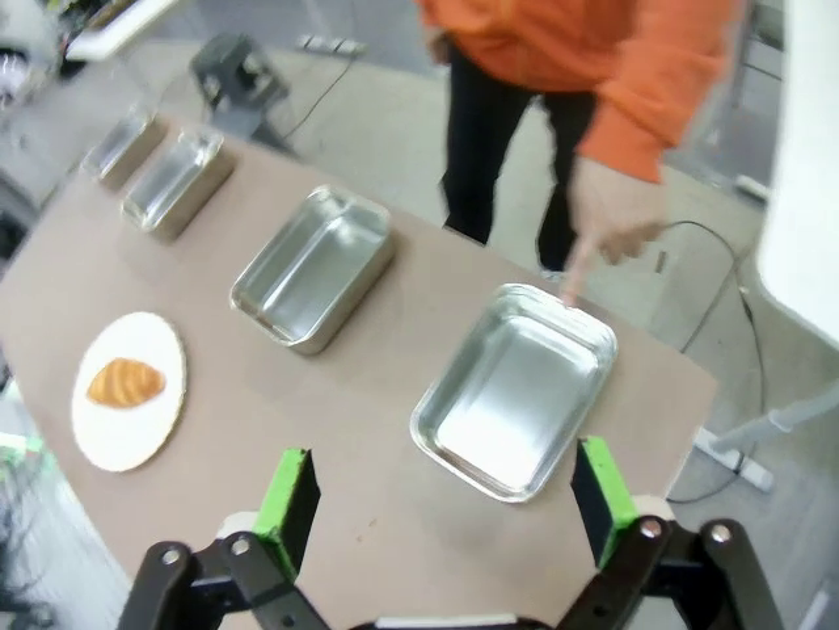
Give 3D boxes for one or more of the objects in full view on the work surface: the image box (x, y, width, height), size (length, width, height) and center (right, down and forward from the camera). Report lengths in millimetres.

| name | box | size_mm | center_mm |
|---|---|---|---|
| rectangular metal tray | [410, 285, 207, 218] | [185, 132, 48] | [92, 74, 434] |
| rectangular metal tray | [231, 186, 164, 168] | [184, 141, 54] | [-115, -52, 536] |

